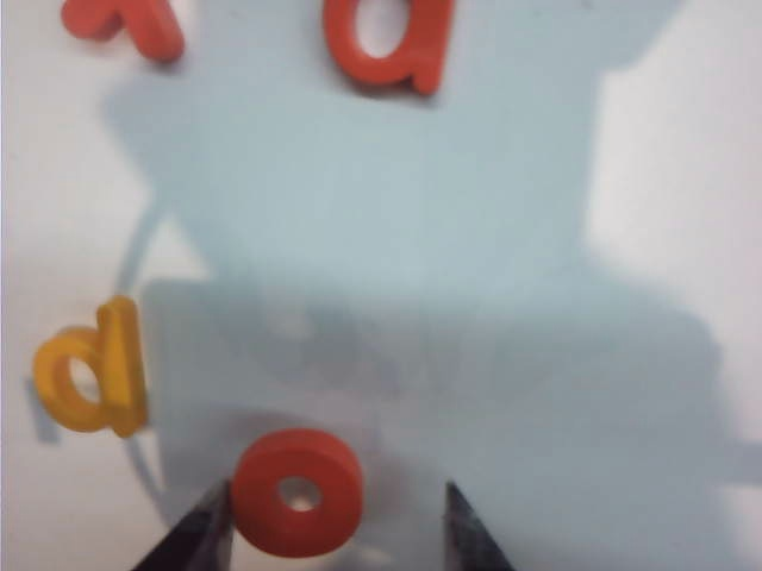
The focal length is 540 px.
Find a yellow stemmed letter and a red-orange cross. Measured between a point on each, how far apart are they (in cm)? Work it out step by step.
Yellow stemmed letter: pixel (93, 368), depth ≈ 11.7 cm
Red-orange cross: pixel (125, 20), depth ≈ 9.3 cm
Offset in the image plane ≈ 6.6 cm
Depth offset = 11.7 − 9.3 = 2.4 cm
Straight-line distance = √(offset in the image plane² + depth offset²) = √(6.6² + 2.4²) = 7.0 cm
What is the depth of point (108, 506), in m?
0.135
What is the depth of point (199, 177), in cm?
10.5
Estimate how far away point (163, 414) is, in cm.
12.4
